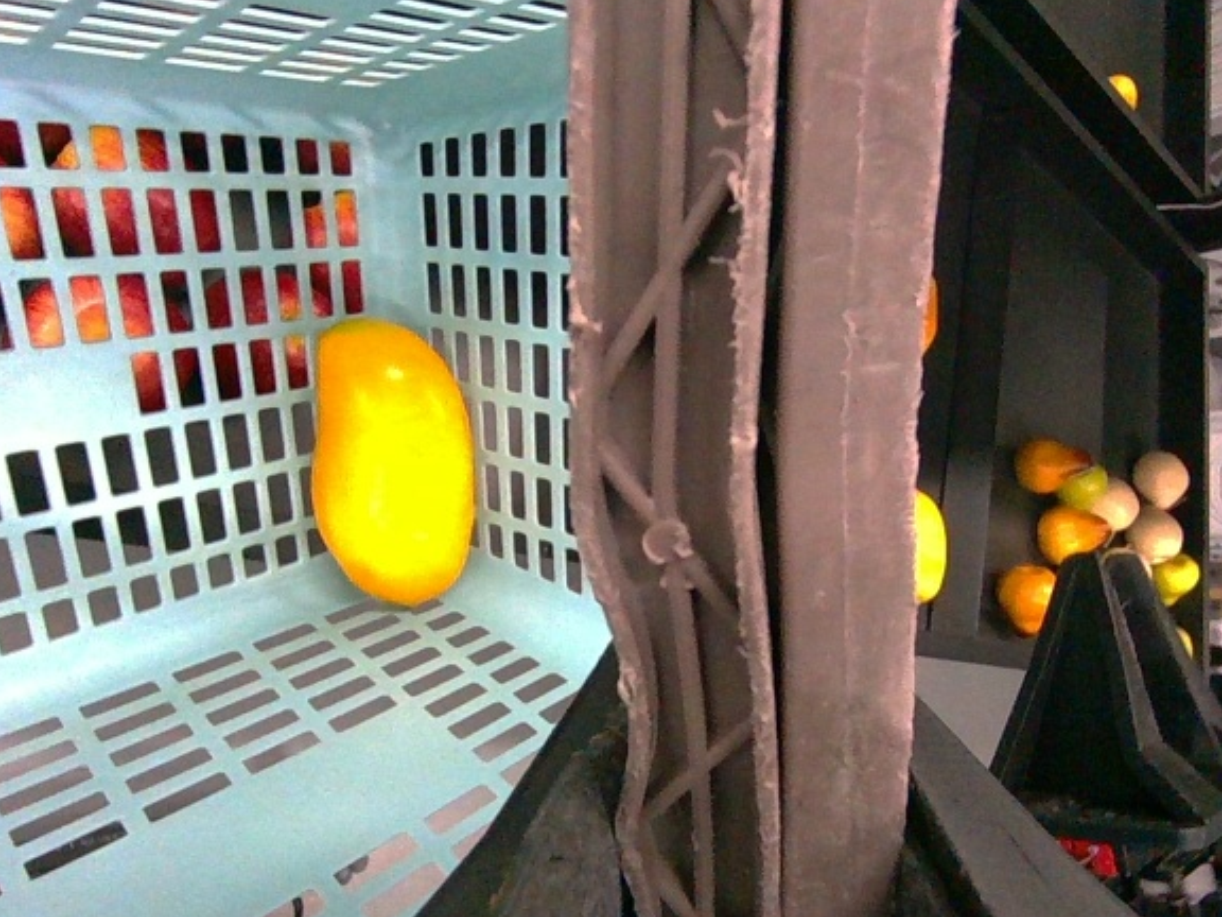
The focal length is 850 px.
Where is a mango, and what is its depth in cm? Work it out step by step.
Location: (393, 465)
Edges: (393, 323), (393, 606)
Size in pixels = 606 - 323 = 283 px
Actual size ≈ 11.3 cm
Depth = focal length · actual size / size in pixels = 850 · 11.3 / 283 = 33.9 cm
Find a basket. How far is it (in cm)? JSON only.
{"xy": [115, 773], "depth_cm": 26.2}
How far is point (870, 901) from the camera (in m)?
0.074
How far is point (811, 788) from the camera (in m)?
0.072
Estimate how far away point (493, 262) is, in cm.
32.0
